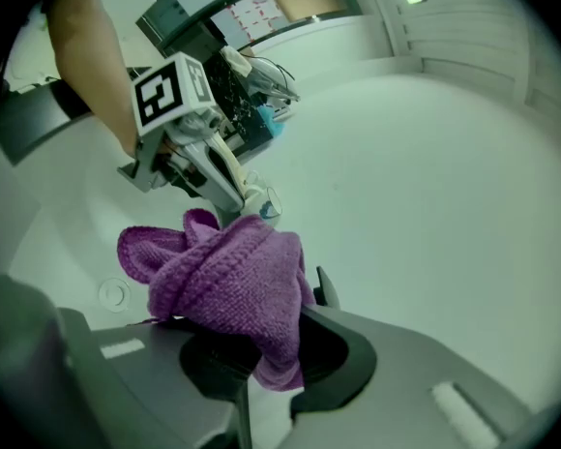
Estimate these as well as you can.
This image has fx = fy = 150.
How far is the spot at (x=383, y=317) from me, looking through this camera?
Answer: 164 millimetres
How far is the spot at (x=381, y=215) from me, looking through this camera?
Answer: 258 millimetres
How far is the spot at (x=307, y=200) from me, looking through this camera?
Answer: 376 millimetres
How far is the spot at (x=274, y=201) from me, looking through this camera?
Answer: 362 millimetres
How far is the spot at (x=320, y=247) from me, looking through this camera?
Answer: 283 millimetres
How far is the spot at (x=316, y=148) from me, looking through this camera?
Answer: 520 millimetres
